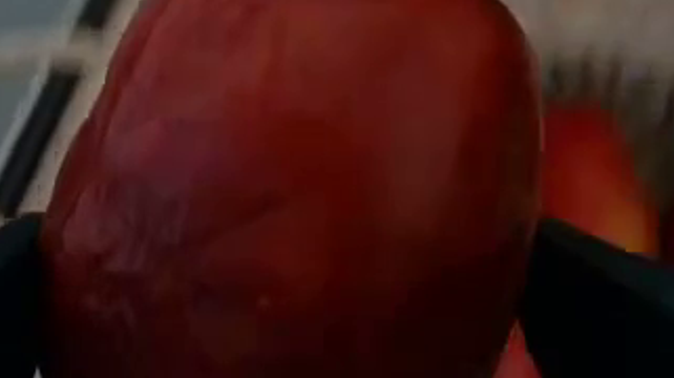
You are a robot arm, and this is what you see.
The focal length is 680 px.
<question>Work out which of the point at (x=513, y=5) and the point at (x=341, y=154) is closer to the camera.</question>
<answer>the point at (x=341, y=154)</answer>
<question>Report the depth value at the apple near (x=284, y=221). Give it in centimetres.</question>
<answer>7.8 centimeters</answer>
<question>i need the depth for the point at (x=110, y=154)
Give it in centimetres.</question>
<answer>8.2 centimeters</answer>
